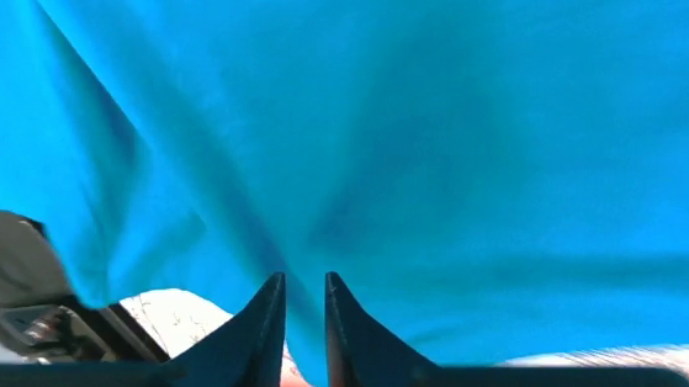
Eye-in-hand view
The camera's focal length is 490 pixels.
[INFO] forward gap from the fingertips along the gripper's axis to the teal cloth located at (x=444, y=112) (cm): 1.7
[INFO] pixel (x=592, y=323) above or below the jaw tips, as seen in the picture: below
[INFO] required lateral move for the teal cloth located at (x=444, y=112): right
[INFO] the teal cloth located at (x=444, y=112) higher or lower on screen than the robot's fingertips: higher
